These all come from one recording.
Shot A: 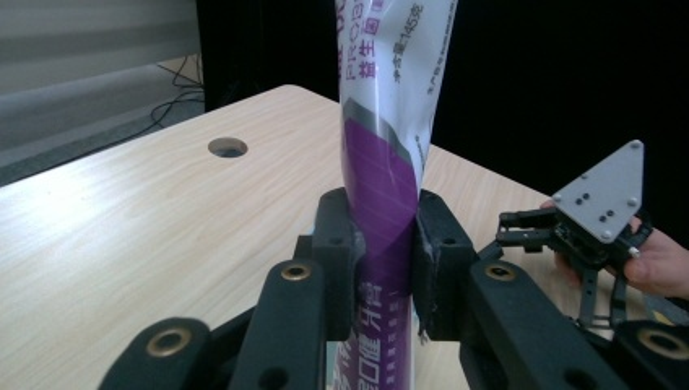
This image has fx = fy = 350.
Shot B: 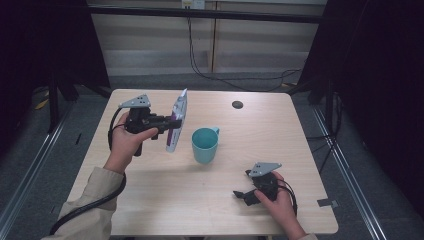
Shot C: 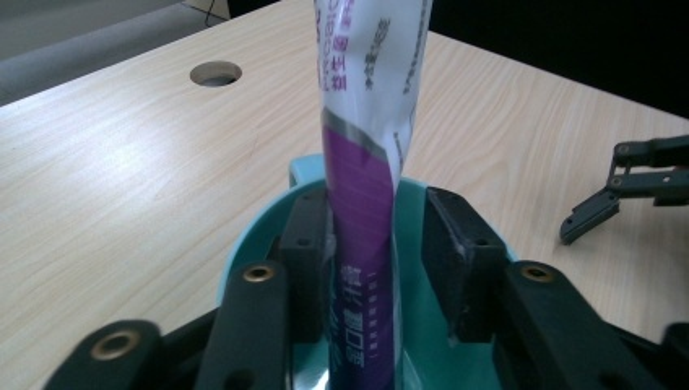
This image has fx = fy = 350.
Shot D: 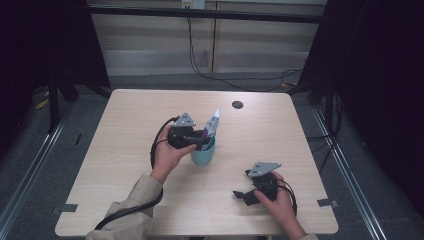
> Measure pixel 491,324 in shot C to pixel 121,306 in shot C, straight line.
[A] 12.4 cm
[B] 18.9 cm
[B] 18.9 cm
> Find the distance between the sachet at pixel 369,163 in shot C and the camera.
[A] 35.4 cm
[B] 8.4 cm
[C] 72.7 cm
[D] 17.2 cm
[B] 8.4 cm
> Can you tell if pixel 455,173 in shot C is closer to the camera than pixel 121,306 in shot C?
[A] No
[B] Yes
[A] No
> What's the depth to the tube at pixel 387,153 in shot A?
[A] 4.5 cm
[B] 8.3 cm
[B] 8.3 cm
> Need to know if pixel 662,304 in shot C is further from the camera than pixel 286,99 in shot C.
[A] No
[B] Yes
[A] No
